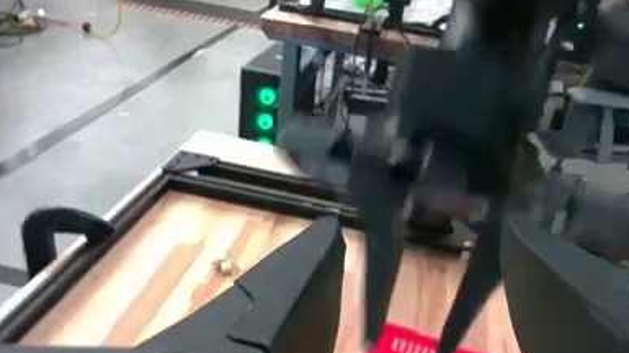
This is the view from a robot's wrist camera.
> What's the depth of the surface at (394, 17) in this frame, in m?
1.81
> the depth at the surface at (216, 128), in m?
2.99
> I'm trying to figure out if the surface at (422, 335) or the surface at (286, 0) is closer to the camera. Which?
surface at (422, 335)
